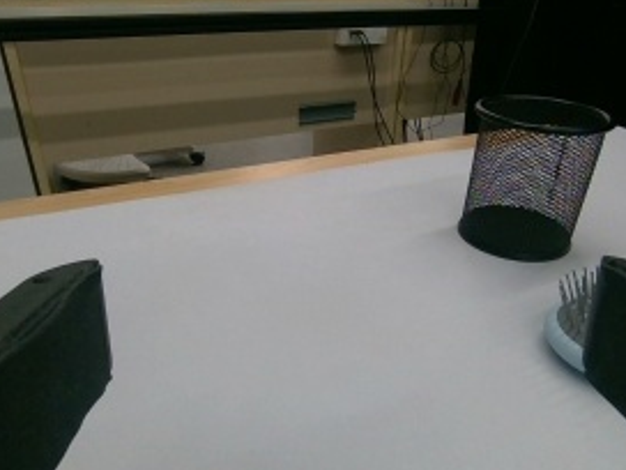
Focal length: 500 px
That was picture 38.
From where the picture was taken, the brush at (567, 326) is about 0.28 metres away.
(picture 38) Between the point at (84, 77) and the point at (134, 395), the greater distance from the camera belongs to the point at (84, 77).
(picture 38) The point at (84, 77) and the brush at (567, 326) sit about 1.35 metres from each other.
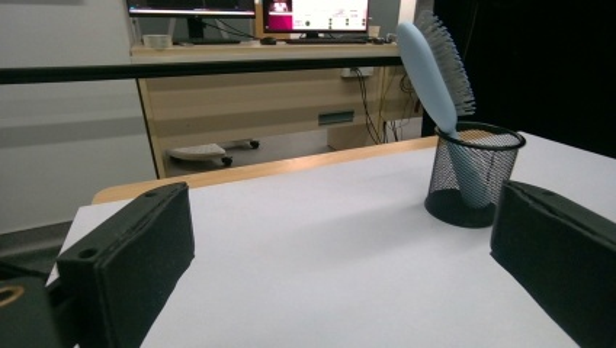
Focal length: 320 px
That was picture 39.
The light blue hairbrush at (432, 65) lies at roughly 0.28 metres from the camera.
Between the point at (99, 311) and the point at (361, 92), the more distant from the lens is the point at (361, 92).
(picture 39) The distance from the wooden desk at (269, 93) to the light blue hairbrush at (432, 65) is 1.27 metres.
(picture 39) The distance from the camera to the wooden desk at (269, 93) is 1.49 metres.
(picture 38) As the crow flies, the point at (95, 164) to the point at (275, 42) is 0.88 metres.
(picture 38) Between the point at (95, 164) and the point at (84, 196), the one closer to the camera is the point at (84, 196).
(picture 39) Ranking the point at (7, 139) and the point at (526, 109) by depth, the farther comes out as the point at (526, 109).
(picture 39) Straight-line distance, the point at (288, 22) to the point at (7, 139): 1.33 metres.
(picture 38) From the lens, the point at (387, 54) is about 1.67 metres away.
